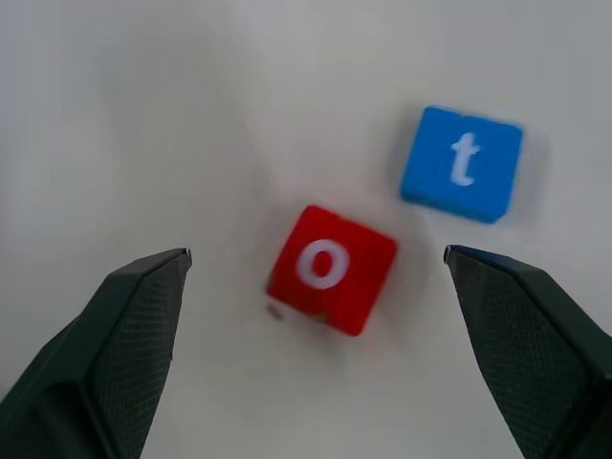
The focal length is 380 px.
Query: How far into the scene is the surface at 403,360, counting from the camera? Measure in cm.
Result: Approx. 11.7 centimetres
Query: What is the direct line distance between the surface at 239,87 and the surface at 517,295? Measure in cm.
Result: Approx. 12.7 centimetres
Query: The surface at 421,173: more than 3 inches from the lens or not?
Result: Yes
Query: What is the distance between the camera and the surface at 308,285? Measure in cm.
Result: Approx. 11.9 centimetres
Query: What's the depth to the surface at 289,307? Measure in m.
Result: Approx. 0.127 metres
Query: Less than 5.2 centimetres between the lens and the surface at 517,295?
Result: No
